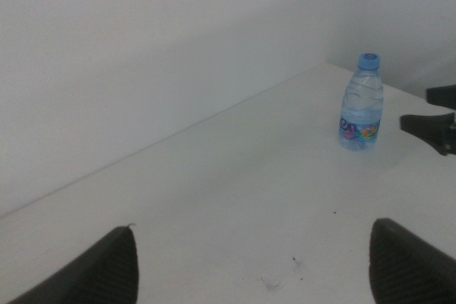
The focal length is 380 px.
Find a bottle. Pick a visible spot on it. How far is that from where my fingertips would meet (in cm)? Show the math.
Where the fingertips would meet: at (254, 252), depth ~ 11.9 cm
Bottle: at (360, 106), depth ~ 59.4 cm
Ahead = object depth - fingertip depth = 59.4 - 11.9 = 47.5 cm
Right of the fingertips ~ 17.9 cm
Down from the fingertips ~ -10.2 cm
Distance = sqrt(ahead**2 + right**2 + down**2) = sqrt(47.5**2 + 17.9**2 + (-10.2)**2) = 51.8 cm
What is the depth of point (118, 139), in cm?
68.6
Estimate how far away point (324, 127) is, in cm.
71.7
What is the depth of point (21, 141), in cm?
57.8
